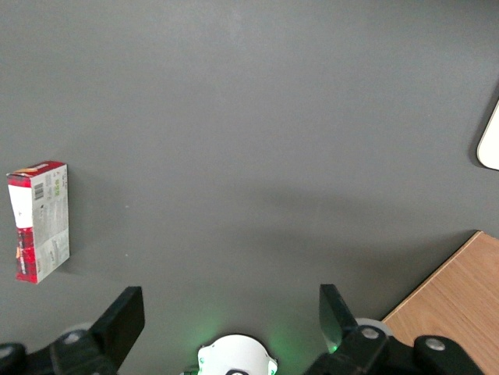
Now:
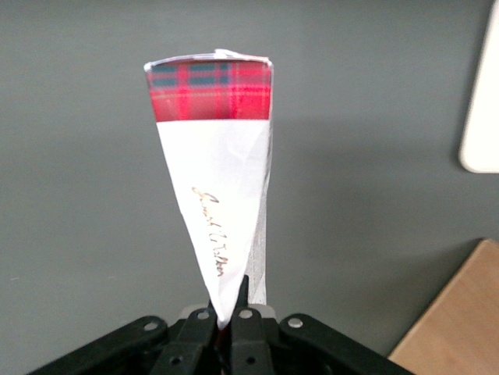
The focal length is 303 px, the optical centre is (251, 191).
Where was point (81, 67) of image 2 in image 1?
out of view
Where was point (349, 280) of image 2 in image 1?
[354, 251]
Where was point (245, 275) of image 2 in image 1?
moved
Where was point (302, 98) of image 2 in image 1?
[354, 70]
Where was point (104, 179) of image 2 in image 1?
[149, 106]
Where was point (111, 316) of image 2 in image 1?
[116, 249]
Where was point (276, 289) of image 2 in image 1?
[285, 247]
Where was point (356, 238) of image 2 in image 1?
[370, 211]
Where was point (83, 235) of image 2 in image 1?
[111, 159]
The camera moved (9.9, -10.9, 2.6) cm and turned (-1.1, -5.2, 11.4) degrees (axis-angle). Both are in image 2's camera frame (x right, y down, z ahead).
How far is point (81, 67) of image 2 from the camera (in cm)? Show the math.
Match in image 1: out of view, so can't triangulate
Depth by eye ≈ 47.8 cm
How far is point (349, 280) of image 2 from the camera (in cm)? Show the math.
Match in image 1: (354, 251)
Lens distortion: small
With the camera's turn undone = (354, 251) rotated by (1.1, 5.2, -11.4) degrees = (395, 222)
Shift in y = 222 - 280 = -58 px
Pixels from centre = 222 - 191 = 31 px
Depth = (focal length × move down - pixels from centre × move ahead) / shift = (303 × (-10.9) - 31 × 2.6) / (-58) = (-3302.7 - 80.6) / (-58) = -3383.3 / (-58) = 58.3 cm
